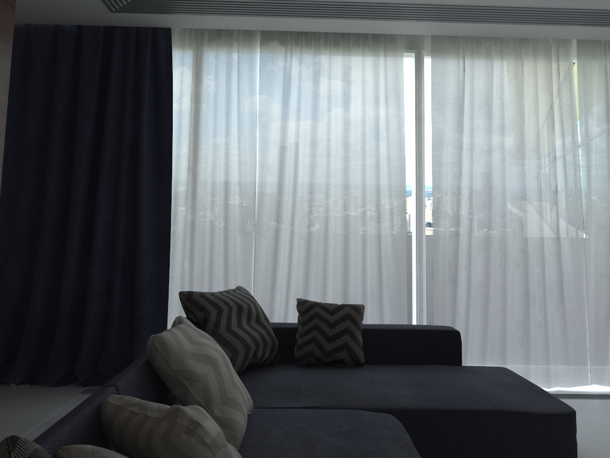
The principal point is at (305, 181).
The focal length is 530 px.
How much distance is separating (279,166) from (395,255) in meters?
1.07

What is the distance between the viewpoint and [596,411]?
3248mm

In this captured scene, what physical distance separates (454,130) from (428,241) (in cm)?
86

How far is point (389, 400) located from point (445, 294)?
62.0 inches

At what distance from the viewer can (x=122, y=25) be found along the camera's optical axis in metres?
3.84

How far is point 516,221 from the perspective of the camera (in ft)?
12.6

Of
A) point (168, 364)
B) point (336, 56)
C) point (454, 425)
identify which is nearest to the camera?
point (168, 364)

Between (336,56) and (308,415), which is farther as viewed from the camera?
(336,56)

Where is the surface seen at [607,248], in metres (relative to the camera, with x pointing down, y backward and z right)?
(0.48, -3.80, 2.18)

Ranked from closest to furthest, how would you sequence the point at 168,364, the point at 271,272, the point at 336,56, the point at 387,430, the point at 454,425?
the point at 168,364
the point at 387,430
the point at 454,425
the point at 271,272
the point at 336,56

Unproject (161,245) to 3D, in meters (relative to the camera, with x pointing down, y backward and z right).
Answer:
(0.45, -3.75, -1.02)

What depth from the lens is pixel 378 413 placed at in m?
2.24

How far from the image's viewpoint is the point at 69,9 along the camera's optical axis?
3585 mm

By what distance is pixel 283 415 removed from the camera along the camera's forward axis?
6.89 feet

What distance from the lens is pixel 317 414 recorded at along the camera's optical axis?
216cm

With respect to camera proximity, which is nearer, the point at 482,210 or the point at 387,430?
the point at 387,430

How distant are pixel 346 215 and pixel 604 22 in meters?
2.23

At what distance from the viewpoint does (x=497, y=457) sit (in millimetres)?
2271

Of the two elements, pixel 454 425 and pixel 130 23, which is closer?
pixel 454 425

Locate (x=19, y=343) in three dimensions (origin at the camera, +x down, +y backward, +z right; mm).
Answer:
(1123, -3668, -1987)

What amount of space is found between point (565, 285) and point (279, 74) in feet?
8.58

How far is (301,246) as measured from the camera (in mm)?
3858

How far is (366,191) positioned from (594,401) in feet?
6.70
